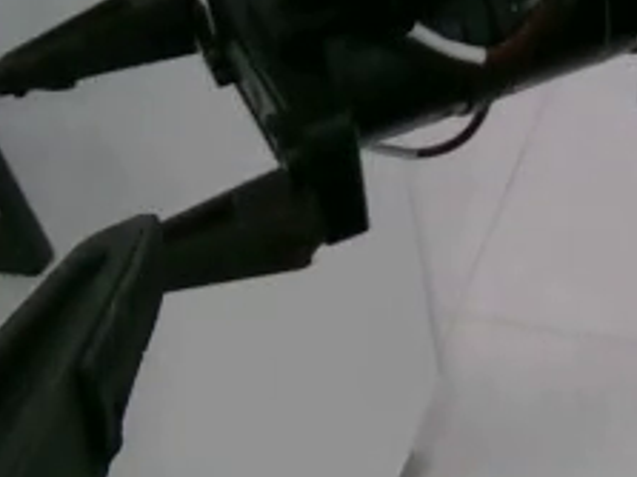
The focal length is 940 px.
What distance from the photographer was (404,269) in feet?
2.450

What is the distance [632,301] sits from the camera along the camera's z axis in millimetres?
1007

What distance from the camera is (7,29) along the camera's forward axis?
37.7 cm

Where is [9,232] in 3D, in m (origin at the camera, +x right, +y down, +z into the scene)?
(-0.108, -0.001, 0.351)

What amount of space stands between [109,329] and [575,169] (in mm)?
1132

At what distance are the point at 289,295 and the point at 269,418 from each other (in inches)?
3.01

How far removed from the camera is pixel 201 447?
51.0 centimetres

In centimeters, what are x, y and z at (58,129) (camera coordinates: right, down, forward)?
(-10.4, -4.4, 40.4)

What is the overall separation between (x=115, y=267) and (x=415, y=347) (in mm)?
680

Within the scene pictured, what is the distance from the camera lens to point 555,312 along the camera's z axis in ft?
3.355

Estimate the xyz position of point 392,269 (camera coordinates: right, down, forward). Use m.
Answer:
(0.059, 0.025, 0.725)

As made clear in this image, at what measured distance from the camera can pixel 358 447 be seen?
0.698m

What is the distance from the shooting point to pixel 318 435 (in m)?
0.634

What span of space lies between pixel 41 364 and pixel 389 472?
0.686m

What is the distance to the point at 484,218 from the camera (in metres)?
1.158

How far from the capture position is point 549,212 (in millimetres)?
1138
